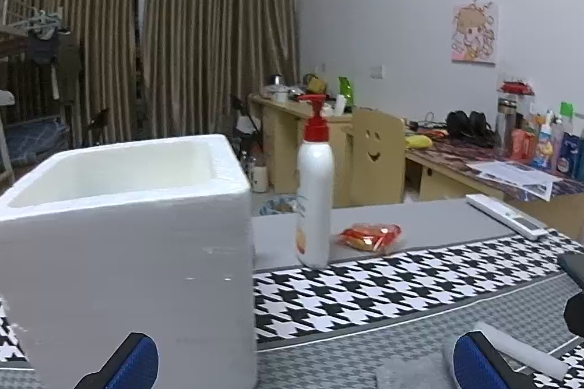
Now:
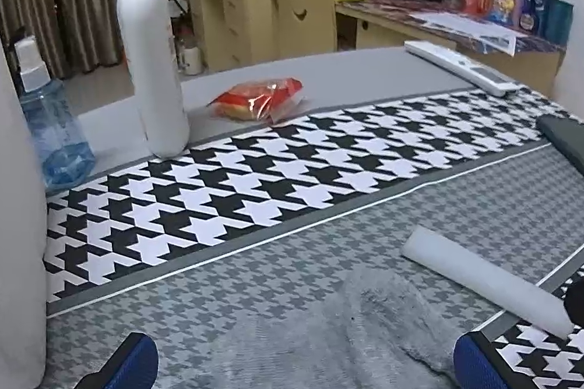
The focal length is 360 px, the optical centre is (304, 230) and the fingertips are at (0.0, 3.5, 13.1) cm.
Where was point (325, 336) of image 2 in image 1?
[433, 370]
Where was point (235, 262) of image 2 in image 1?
[377, 334]
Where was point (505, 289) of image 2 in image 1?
[527, 355]
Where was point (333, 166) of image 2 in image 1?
[425, 286]
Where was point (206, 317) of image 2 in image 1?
[365, 360]
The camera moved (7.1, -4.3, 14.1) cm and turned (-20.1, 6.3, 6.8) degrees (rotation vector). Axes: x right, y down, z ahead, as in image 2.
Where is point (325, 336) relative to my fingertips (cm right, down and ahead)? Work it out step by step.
Same point in image 1: (433, 370)
Lens distortion: too large to triangulate
Estimated depth ≈ 15.5 cm
Right of the camera = (x - centre x) · depth / focal length = (325 - 304) · 15.5 / 360 = 0.9 cm
Down from the camera = (y - centre y) · depth / focal length = (336 - 230) · 15.5 / 360 = 4.6 cm
From the fingertips = (right, down, depth) - fingertips = (0.9, 4.6, 15.5) - (0.0, 3.5, 13.1) = (0.9, 1.1, 2.4) cm
Is that point where the fingertips would close? no
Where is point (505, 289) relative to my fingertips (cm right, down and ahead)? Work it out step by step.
Same point in image 1: (527, 355)
Lens distortion: too large to triangulate
Estimated depth ≈ 16.3 cm
Right of the camera ≈ 10.4 cm
Down from the camera ≈ 3.0 cm
From the fingertips = (right, down, depth) - fingertips = (10.4, 3.0, 16.3) - (0.0, 3.5, 13.1) = (10.4, -0.5, 3.2) cm
Is that point where the fingertips would close? no
